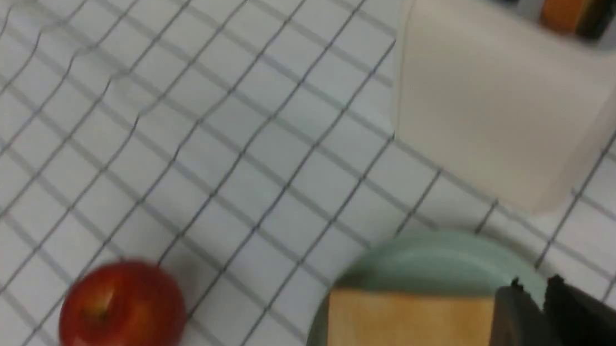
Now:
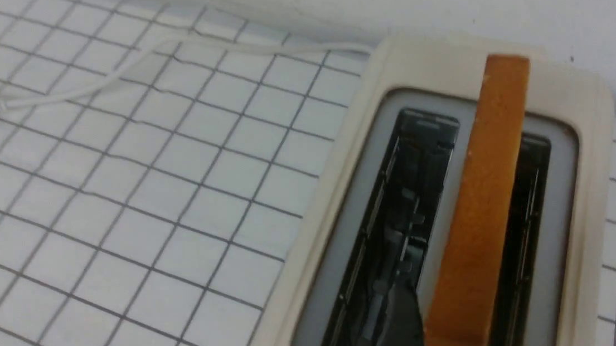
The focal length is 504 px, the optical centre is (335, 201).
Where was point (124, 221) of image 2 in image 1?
out of view
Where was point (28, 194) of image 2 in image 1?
out of view
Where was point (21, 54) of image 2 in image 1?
out of view
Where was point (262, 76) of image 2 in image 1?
out of view
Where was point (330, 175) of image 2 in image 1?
out of view
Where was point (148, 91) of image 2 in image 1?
out of view
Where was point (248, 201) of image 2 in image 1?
out of view
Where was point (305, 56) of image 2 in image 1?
out of view
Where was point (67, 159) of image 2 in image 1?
out of view
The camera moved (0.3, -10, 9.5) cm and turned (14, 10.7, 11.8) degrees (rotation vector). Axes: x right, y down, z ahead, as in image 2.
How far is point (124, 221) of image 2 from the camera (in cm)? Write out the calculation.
In image 1: out of view, so can't triangulate
Depth ≈ 41.9 cm
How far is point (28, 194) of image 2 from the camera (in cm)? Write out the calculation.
In image 1: out of view, so can't triangulate
Depth ≈ 44.1 cm
